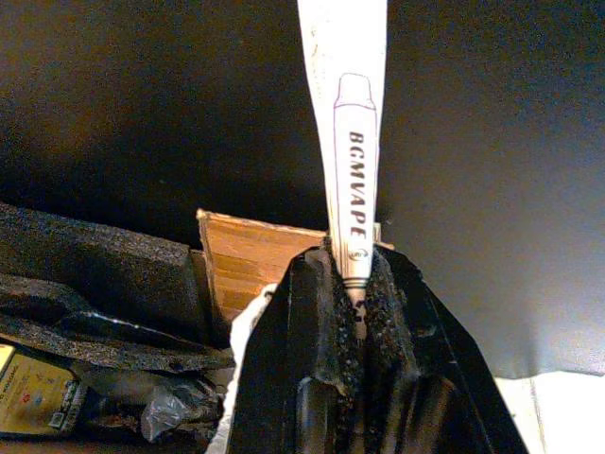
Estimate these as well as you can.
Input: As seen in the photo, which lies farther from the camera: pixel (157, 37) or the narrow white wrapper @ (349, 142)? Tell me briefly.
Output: Farther: pixel (157, 37)
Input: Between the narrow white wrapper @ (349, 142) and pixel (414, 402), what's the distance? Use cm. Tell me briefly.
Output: Close to 4.9 cm.
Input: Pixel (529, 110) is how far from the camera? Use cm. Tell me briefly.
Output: That's 19.0 cm.
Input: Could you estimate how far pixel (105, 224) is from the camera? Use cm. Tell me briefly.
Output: Estimated at 35.2 cm.
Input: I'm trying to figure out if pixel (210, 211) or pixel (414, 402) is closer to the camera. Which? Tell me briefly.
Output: Pixel (414, 402) is closer to the camera.
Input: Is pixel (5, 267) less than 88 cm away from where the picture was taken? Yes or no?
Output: Yes
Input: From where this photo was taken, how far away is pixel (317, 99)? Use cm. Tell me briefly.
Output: It's 7.8 cm away.
